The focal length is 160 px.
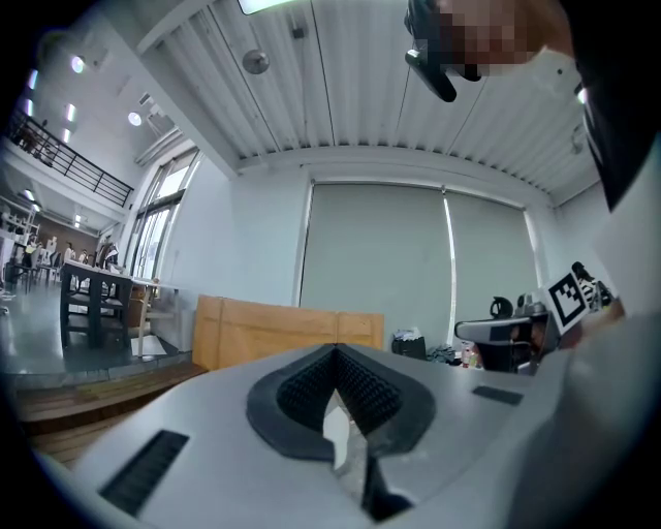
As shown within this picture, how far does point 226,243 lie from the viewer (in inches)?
65.67

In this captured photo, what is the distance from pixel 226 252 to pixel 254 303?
0.758 m

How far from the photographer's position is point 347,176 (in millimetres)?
1824

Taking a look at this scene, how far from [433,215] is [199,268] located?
9.927 feet

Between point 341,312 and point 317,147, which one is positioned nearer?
point 341,312

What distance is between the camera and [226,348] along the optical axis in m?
1.291

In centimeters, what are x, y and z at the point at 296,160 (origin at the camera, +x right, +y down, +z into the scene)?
(-45.5, -131.2, 172.3)

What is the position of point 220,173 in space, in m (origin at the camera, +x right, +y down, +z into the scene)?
(-1.827, -1.487, 1.984)

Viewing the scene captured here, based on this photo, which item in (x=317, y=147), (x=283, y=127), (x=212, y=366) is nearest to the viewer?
(x=212, y=366)

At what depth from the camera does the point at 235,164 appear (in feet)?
5.776

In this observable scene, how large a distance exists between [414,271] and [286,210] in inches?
61.95

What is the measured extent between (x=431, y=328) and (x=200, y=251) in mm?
2947

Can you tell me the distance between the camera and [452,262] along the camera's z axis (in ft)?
5.091

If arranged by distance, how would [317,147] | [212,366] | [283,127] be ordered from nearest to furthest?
[212,366], [283,127], [317,147]

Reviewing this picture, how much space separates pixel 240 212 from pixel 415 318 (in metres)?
2.404

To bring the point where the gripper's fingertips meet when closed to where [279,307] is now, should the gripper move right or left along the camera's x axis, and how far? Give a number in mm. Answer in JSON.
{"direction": "left", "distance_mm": 509}

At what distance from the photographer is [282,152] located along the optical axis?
5.752ft

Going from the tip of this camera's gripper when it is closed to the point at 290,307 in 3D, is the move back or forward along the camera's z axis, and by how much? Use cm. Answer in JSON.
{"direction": "forward", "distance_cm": 126.5}

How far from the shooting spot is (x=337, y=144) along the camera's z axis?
65.08 inches

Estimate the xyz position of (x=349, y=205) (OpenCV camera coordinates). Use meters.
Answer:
(0.200, -0.718, 1.800)

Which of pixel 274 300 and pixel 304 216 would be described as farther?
pixel 304 216

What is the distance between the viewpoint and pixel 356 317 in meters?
1.306

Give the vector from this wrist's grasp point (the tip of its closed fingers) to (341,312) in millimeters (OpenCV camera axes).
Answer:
(65, 370, 1220)

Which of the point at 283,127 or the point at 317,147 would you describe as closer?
the point at 283,127

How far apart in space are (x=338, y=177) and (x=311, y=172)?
352mm

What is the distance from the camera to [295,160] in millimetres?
1717

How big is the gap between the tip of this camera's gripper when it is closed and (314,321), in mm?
1309
